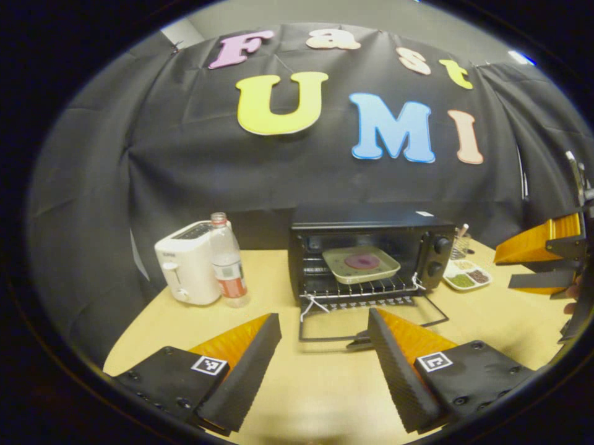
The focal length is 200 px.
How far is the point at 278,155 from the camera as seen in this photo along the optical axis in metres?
0.657

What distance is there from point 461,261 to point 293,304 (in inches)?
20.88

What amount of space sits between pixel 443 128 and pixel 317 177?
0.629m

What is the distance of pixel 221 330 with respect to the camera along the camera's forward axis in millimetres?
336

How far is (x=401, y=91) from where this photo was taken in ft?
1.848

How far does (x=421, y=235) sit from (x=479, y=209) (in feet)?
2.330

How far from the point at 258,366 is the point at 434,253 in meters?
0.403

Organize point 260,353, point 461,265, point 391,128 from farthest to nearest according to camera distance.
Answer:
point 391,128 → point 461,265 → point 260,353

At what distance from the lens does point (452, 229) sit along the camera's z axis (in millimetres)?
320

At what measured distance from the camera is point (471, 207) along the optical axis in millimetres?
660

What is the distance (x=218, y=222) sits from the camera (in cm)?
37.8

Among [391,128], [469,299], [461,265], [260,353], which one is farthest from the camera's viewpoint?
[391,128]

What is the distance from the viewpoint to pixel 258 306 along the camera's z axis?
1.379ft

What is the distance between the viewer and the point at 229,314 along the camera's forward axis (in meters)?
0.388

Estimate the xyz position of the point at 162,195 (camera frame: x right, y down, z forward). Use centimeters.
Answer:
(-55.8, -12.7, 67.3)

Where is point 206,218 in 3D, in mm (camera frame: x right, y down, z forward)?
(-352, -19, 716)

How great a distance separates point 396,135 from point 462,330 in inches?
29.09

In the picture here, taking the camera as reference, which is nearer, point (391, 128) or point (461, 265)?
point (461, 265)

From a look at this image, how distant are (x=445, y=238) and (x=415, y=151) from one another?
0.494m

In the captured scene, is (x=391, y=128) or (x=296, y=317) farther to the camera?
(x=391, y=128)

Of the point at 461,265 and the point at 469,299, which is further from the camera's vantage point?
the point at 461,265

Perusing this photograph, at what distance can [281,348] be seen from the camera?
0.933 ft

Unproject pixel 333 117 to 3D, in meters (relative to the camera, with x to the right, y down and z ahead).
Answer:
(0.120, -0.436, 0.616)
